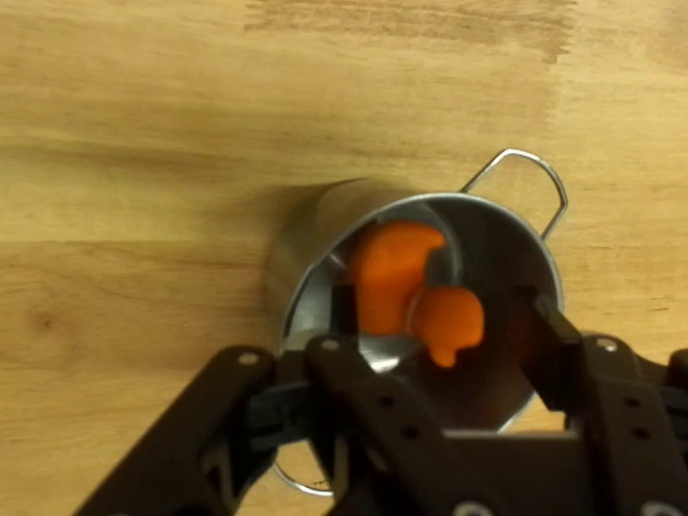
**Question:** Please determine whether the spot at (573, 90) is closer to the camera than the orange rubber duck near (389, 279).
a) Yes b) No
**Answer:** b) No

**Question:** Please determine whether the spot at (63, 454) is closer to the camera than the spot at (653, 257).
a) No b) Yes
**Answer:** b) Yes

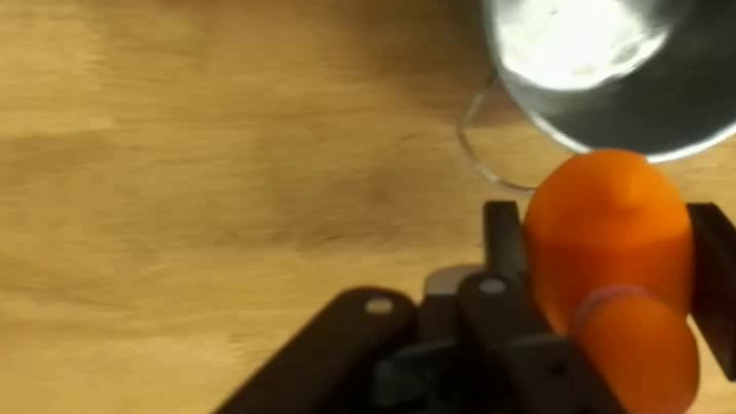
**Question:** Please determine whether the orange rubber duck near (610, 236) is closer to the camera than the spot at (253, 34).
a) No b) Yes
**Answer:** b) Yes

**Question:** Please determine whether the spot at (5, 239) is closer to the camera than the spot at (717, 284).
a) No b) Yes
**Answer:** a) No

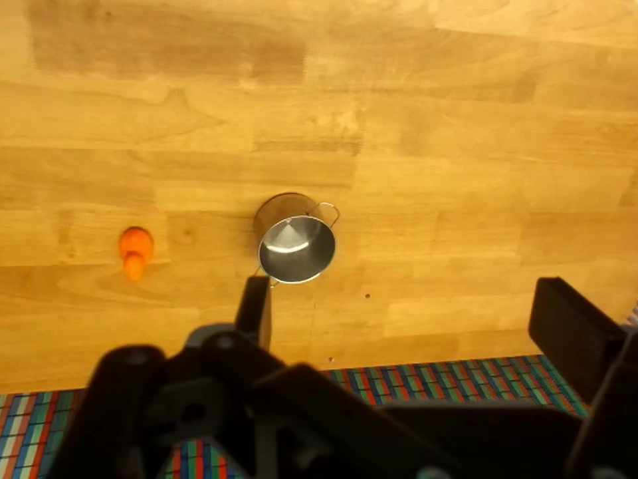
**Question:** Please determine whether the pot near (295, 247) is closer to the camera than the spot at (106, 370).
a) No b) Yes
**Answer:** a) No

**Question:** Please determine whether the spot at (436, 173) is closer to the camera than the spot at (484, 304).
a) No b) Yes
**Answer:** b) Yes

